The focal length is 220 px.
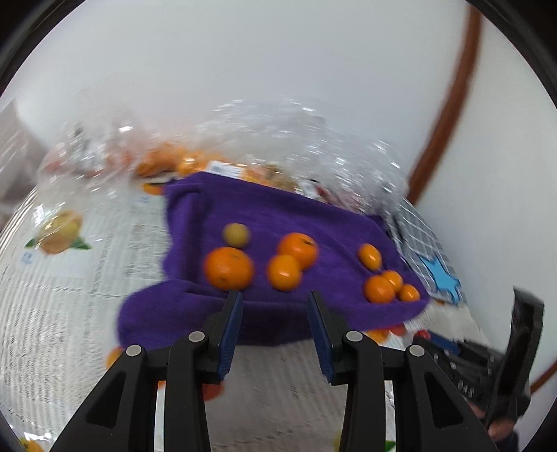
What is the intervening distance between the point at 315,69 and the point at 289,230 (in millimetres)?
367

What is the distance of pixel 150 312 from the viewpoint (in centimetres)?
10.9

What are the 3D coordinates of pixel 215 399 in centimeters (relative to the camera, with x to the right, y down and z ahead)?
(-4.2, 11.3, 10.2)

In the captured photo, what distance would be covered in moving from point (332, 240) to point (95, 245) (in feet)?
1.022

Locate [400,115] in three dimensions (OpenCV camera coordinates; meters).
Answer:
(0.363, -0.337, 0.506)

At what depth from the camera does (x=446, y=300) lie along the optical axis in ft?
1.049

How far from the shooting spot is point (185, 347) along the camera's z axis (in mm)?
65

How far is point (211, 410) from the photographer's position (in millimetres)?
95

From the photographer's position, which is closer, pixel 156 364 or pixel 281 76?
pixel 156 364

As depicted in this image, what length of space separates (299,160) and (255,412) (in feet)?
1.317

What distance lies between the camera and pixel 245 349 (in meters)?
0.147

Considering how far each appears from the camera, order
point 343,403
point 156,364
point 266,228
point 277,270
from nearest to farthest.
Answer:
point 156,364 < point 343,403 < point 277,270 < point 266,228

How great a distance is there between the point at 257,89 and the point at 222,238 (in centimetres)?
32.0

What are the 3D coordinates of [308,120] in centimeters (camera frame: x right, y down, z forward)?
(6.6, -23.3, 42.7)

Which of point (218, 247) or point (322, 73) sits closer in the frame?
point (218, 247)

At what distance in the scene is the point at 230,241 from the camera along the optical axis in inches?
8.73

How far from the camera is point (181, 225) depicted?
0.181 m

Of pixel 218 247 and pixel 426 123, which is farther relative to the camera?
pixel 426 123

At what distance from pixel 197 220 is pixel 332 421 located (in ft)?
0.764

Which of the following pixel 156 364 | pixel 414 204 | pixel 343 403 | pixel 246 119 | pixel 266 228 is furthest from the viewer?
pixel 414 204

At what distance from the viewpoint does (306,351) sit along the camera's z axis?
164 millimetres

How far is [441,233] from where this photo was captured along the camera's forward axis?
0.577 m

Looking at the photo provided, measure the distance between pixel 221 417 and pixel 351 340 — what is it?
0.105 m
